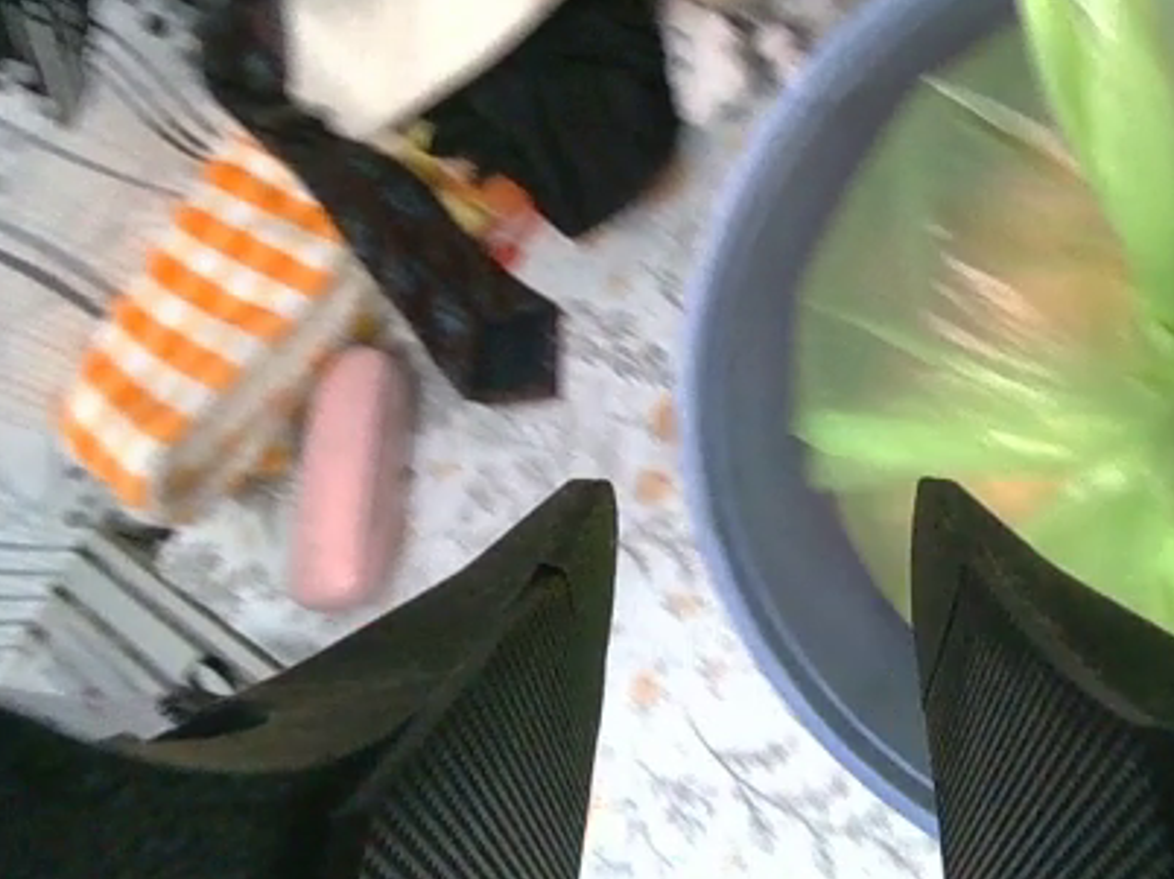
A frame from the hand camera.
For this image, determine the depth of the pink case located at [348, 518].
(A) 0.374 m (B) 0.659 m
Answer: (B) 0.659 m
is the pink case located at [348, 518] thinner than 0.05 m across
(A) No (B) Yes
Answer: (A) No
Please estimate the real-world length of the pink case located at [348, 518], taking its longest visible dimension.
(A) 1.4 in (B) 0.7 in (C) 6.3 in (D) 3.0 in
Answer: (C) 6.3 in
